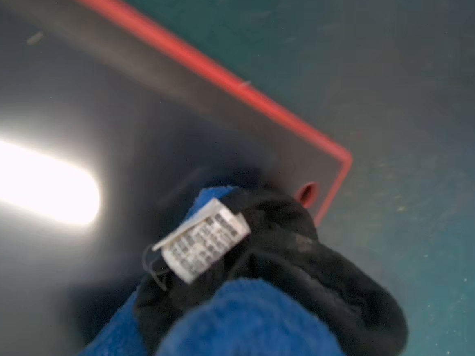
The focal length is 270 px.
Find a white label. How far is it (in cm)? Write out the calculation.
Position in the image: (211, 232)
Endpoints: (187, 220), (219, 258)
Span in the image = √((219 - 187)² + (258 - 220)²) = 50 px
Actual span ≈ 1.2 cm
Distance = focal length × actual span / span in the image = 270 × 1.2 / 50 = 6.5 cm
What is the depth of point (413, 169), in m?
0.12
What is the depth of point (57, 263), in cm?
8.9
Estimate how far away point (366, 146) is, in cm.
11.0
